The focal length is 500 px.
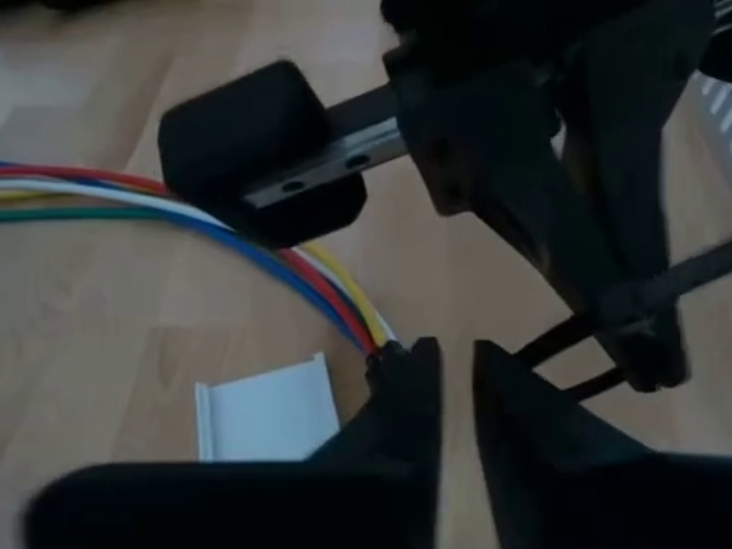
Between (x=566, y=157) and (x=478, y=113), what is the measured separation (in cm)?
2.5

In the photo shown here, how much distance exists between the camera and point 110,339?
0.737 ft

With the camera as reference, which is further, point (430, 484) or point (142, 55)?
point (142, 55)

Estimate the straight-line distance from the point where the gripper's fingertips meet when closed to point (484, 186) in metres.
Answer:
0.042

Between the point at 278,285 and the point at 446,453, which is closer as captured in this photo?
the point at 446,453

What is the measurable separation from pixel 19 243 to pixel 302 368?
0.164 meters

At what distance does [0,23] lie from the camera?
0.367m

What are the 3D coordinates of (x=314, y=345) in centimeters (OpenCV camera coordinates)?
(-2.1, 3.0, 21.3)

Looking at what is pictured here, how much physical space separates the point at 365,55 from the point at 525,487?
0.299 meters

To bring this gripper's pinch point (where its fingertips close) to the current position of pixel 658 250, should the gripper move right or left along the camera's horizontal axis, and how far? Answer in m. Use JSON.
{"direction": "right", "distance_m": 0.045}

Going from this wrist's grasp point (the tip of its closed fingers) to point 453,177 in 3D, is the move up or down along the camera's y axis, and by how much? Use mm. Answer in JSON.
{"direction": "up", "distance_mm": 43}

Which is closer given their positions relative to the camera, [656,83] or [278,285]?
[656,83]

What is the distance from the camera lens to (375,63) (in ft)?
1.014

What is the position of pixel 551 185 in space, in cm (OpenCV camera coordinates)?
(4.2, -2.0, 11.0)

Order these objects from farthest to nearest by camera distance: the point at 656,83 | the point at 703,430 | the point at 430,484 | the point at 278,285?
the point at 278,285
the point at 703,430
the point at 656,83
the point at 430,484

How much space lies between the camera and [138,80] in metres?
0.320

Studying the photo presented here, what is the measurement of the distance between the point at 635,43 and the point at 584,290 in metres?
0.054

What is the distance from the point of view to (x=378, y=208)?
24.8 cm

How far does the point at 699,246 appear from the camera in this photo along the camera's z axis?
218 mm

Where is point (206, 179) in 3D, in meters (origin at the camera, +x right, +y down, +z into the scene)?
(-0.037, -0.022, 0.119)

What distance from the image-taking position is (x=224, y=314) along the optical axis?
22.5 centimetres

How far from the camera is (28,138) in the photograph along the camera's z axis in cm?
30.1

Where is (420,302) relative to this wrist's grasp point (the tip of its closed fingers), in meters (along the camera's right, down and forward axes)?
(0.005, -0.007, 0.111)

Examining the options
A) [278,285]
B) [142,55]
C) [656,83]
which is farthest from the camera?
[142,55]

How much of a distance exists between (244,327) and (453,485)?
109 millimetres

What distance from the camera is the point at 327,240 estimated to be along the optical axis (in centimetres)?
24.1

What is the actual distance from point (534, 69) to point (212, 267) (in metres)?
0.177
